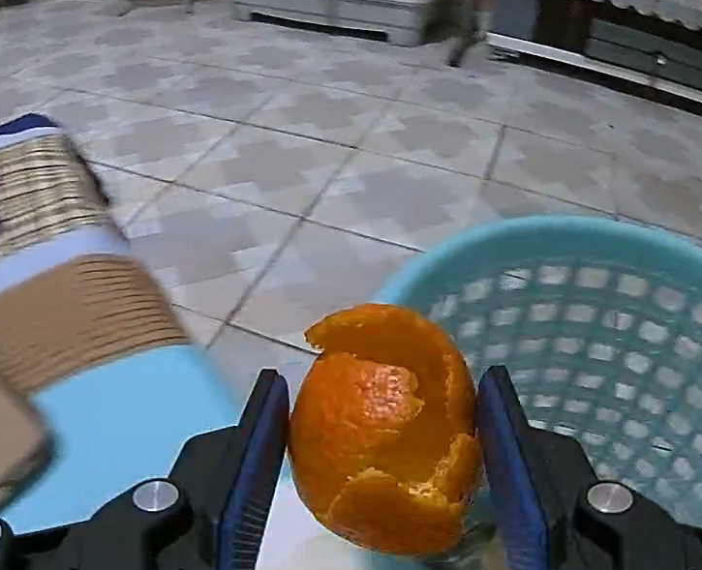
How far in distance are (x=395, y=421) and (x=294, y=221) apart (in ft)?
3.403

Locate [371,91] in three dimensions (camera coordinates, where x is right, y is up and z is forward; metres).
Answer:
(0.054, 0.535, 1.599)

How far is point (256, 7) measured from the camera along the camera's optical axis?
1.983m

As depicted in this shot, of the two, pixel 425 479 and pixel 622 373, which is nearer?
pixel 425 479

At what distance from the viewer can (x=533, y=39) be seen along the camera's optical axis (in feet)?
5.952

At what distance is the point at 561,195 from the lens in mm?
1260

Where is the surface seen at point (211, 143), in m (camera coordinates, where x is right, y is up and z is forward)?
(-0.324, 0.322, 1.332)

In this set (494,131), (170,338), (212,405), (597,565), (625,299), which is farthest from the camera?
(494,131)

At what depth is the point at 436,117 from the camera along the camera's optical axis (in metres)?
1.507

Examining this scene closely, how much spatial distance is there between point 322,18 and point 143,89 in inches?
28.17

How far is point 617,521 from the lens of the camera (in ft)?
0.221

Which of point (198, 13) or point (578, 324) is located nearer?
point (578, 324)

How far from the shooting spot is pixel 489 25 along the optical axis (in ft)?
6.066

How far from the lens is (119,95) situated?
1.520m

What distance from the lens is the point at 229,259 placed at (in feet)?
3.385

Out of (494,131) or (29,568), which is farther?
(494,131)

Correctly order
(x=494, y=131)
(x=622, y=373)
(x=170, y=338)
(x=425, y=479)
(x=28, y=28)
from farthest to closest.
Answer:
(x=28, y=28), (x=494, y=131), (x=622, y=373), (x=170, y=338), (x=425, y=479)

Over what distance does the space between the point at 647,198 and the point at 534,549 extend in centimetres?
140.2

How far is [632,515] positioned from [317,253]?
100.2 centimetres

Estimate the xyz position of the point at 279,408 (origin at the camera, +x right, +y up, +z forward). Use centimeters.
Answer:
(-1.3, -2.3, 10.8)

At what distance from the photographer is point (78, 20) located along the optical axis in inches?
80.31

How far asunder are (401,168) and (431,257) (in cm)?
107.1

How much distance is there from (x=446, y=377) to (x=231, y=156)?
4.125 feet
